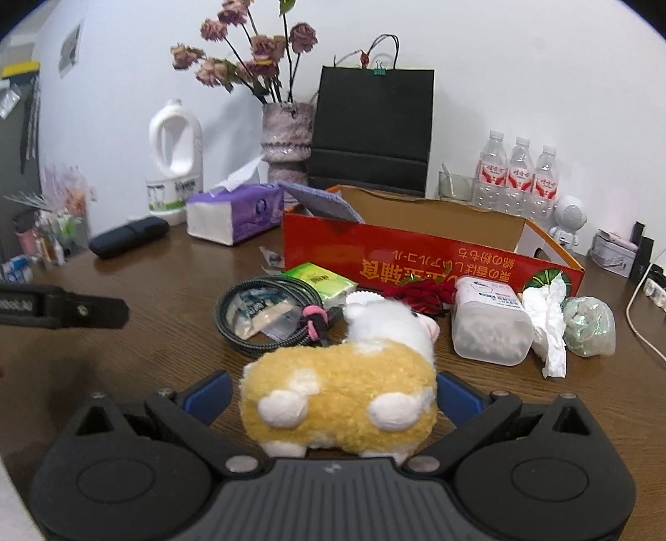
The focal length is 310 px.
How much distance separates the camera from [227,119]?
0.785 m

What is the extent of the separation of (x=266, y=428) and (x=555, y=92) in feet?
2.658

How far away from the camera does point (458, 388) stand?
4.30 inches

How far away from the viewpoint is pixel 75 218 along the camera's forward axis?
1.246 meters

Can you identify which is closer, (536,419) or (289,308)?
(536,419)

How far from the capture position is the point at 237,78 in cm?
55.8

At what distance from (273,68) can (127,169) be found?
0.922m

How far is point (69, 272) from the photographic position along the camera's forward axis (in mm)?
338

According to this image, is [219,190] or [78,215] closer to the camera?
[219,190]

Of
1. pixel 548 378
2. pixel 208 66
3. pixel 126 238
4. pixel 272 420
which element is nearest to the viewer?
pixel 272 420

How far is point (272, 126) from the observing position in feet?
2.046

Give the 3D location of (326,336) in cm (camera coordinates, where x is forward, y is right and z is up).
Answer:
(23.3, -0.6, -2.8)

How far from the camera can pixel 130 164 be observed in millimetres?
1006

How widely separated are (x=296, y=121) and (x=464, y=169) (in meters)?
0.401

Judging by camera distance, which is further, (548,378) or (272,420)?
(548,378)

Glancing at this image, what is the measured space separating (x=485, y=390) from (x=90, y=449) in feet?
0.754

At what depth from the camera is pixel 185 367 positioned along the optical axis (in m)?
0.208

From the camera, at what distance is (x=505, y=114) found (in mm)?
526

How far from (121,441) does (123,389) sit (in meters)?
0.167

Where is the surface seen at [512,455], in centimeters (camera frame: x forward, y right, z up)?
(5.3, 3.8, -3.4)

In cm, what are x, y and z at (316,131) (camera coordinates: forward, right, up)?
(59.9, -4.0, 36.3)

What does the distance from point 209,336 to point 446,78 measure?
2.324ft

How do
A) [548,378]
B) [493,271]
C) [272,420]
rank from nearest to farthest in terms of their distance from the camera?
[272,420] → [548,378] → [493,271]
